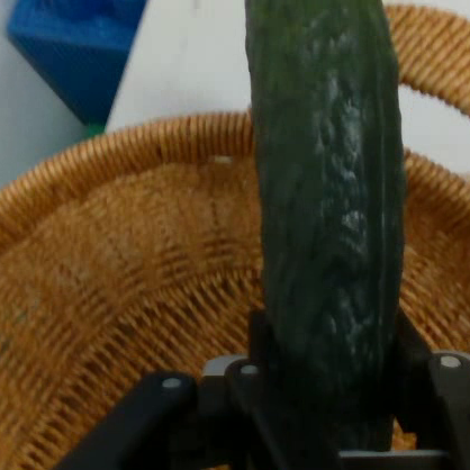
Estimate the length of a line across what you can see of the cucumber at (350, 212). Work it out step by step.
Physical size ≈ 3.1 cm
Edge pixels: (262, 218), (403, 209)
Size in the image = √((403 - 262)² + (218 - 209)²) = 141 px
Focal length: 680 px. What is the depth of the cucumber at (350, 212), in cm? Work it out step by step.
Depth = focal length · physical size / size in the image = 680 · 3.1 / 141 = 15.0 cm
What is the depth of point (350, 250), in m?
0.15
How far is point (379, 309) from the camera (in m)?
0.15
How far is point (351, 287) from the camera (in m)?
0.15
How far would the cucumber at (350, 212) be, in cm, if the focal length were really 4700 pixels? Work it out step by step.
Depth = focal length · physical size / size in the image = 4700 · 3.1 / 141 = 103.3 cm
